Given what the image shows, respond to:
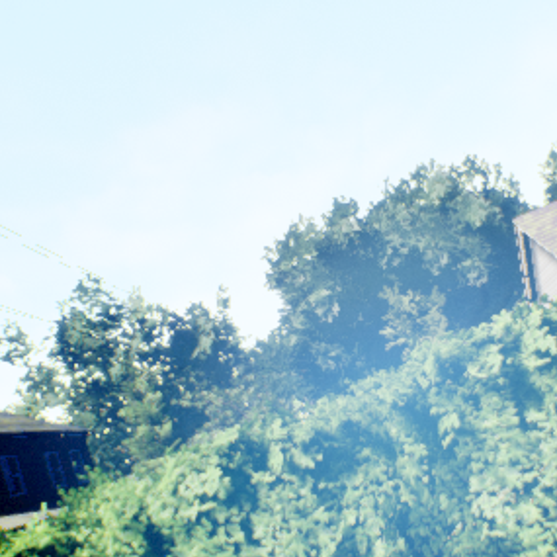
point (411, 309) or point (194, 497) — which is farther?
point (411, 309)

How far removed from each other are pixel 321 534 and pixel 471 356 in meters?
2.95

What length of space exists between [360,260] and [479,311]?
23.2m

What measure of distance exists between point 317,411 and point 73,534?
133 inches

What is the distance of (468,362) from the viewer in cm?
768

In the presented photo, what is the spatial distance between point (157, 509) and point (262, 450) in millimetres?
1444

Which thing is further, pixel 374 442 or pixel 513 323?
pixel 374 442

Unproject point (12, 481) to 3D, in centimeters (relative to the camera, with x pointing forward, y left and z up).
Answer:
(3209, 1240, -991)

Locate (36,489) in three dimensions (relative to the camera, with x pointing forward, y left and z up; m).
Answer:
(26.38, 9.34, -8.50)

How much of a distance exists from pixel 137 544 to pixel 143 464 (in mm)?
63595

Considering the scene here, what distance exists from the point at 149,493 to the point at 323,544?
2.31 metres

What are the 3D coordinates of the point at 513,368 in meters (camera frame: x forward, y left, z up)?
(7.45, -2.98, -1.15)

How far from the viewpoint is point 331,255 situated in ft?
182

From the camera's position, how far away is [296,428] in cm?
760

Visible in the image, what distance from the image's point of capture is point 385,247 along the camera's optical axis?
5844 cm

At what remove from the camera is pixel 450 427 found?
768cm

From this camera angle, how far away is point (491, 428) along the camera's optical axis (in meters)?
7.58

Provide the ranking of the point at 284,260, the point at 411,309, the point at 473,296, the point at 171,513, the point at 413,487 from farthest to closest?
1. the point at 473,296
2. the point at 284,260
3. the point at 411,309
4. the point at 171,513
5. the point at 413,487

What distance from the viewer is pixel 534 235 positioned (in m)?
21.3

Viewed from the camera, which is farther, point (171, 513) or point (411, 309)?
point (411, 309)

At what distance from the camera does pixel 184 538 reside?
7.86 m

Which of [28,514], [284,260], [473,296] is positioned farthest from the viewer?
[473,296]

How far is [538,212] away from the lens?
74.5 feet
